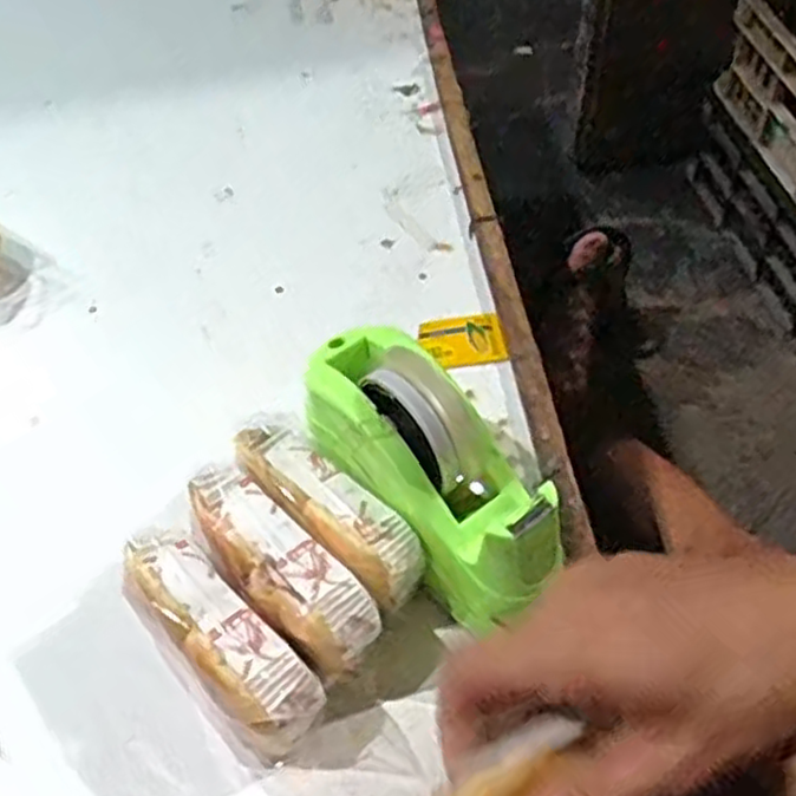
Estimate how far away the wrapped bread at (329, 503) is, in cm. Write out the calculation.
Edges: (251, 424), (416, 591)
True size ≈ 14.2 cm
Size in the image = √((416 - 251)² + (591 - 424)²) = 235 px
Focal length ≈ 850 px
Depth = focal length · true size / size in the image = 850 · 14.2 / 235 = 51.4 cm
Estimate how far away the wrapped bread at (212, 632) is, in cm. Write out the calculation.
Edges: (126, 543), (303, 737)
True size ≈ 14.2 cm
Size in the image = √((303 - 126)² + (737 - 543)²) = 263 px
Depth = focal length · true size / size in the image = 850 · 14.2 / 263 = 45.9 cm
